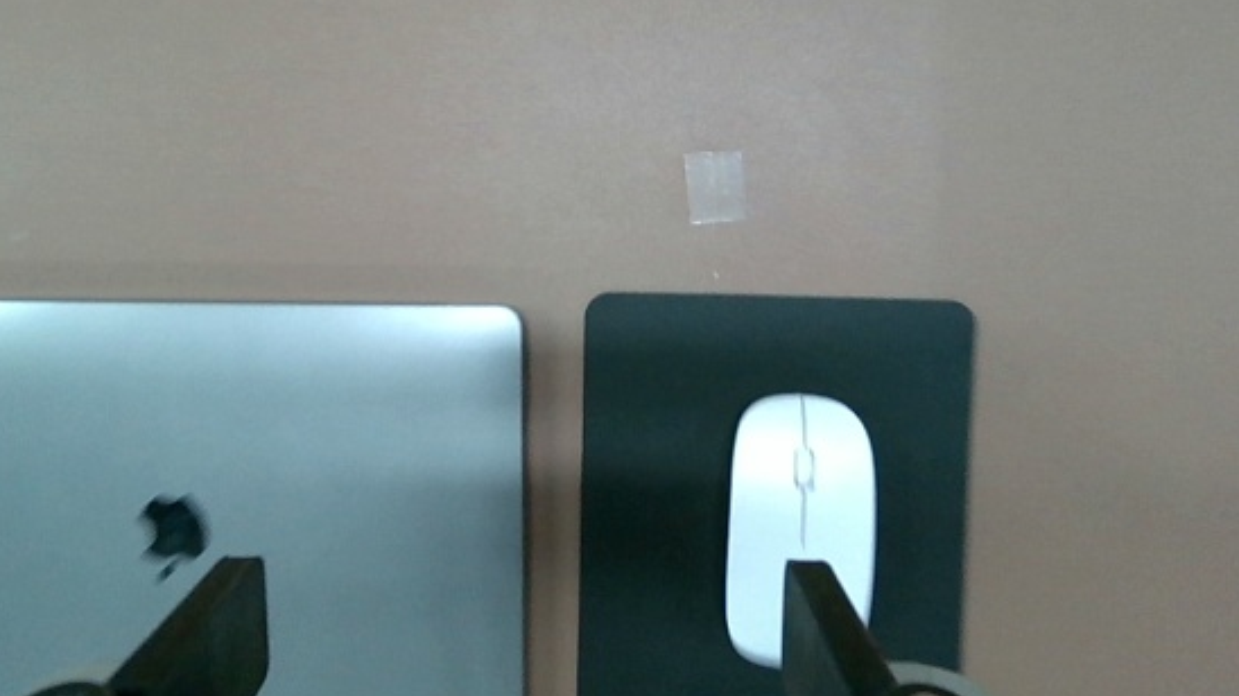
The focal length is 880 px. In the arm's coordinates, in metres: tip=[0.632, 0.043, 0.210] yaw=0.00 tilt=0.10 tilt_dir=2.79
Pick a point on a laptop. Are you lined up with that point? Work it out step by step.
Laptop: at (191, 444)
Where the gripper would land: (604, 366)
Offset right in the picture ≈ -0.181 m
Offset up in the picture ≈ -0.031 m
Picture right, in the arm's axes = (cos(yaw), sin(yaw)) = (cos(0.00), sin(0.00)) = (1.000, 0.000)
Picture up, in the arm's axes = (-sin(yaw), cos(yaw)) = (0.000, 1.000)
Move = offset right × picture right + offset up × picture up = -0.181 × (1.000, 0.000) + (-0.031) × (0.000, 1.000) = (-0.181, -0.031) m
Target = tip + move = (0.632, 0.043) + (-0.181, -0.031) = (0.451, 0.012) m
Length of the move = √((-0.181)² + (-0.031)²) = 0.184 m
Lined up (within 0.02 m)? 0.184 ≥ 0.02, so no
